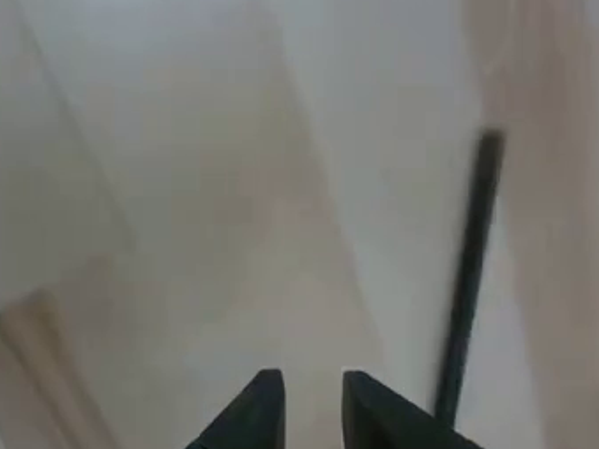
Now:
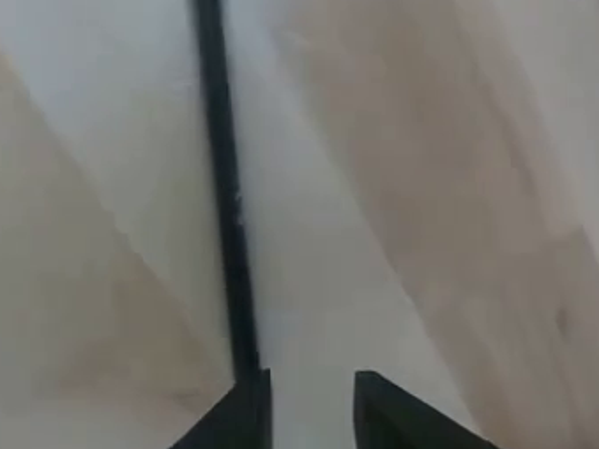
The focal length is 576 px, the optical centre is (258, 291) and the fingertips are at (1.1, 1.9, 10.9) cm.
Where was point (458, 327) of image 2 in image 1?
[557, 432]
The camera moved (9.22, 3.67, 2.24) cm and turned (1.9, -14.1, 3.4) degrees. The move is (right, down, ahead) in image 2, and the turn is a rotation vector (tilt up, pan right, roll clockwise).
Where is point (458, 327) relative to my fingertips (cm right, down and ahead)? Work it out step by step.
Same point in image 1: (557, 432)
Lens distortion: small
Corrected for the turn = (557, 432) rotated by (-1.9, 14.1, -3.4) degrees = (783, 455)
Parallax in x = 783 - 458 = 325 px
Pixels from centre = 783 - 258 = 525 px
Depth = (focal length * move right - pixels from centre * move ahead) / parallax = (576 * 9.22 - 525 * 2.24) / 325 = (5310.72 - 1176) / 325 = 4134.72 / 325 = 12.7 cm
Right of the camera = (x - centre x) * depth / focal length = (458 - 258) * 12.7 / 576 = 4.4 cm
Down from the camera = (y - centre y) * depth / focal length = (327 - 291) * 12.7 / 576 = 0.8 cm
From the fingertips = (right, down, depth) - fingertips = (4.4, 0.8, 12.7) - (1.1, 1.9, 10.9) = (3.3, -1.1, 1.8) cm
Is that point where the fingertips would close? no
